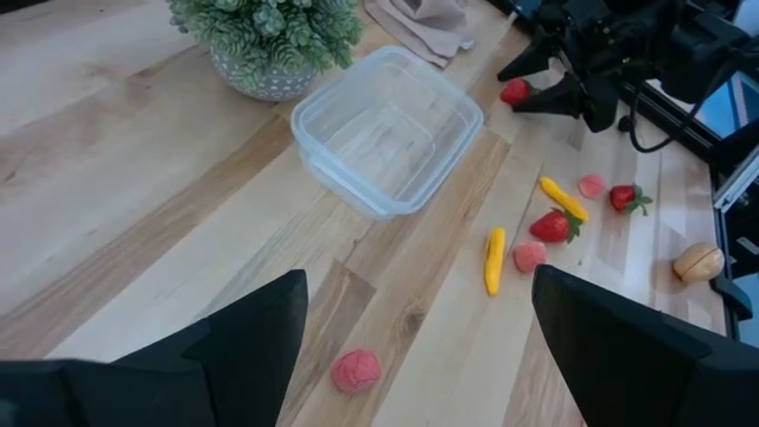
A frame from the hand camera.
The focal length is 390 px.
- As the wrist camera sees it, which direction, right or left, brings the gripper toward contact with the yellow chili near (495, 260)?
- Right.
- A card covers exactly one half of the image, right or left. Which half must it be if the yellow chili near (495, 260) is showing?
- Left.
